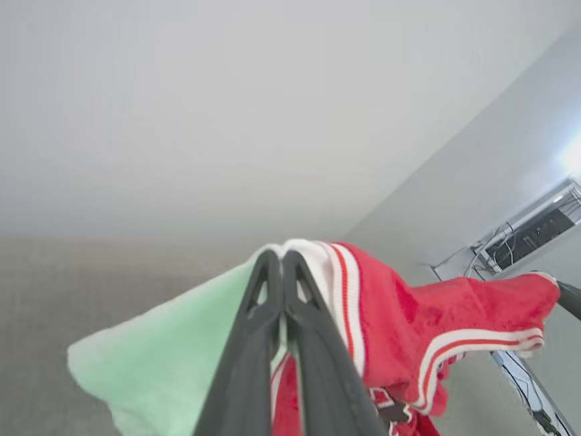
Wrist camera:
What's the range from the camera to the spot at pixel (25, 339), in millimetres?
Approximately 214 mm.
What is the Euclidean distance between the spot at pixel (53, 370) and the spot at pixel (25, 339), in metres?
roughly 0.029 m
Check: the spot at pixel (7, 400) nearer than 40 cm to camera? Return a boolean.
true
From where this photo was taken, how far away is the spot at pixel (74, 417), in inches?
It's about 7.9 in away.
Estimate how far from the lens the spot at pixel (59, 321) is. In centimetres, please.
About 23.5 cm.
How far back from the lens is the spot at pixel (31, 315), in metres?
It's 0.226 m away.
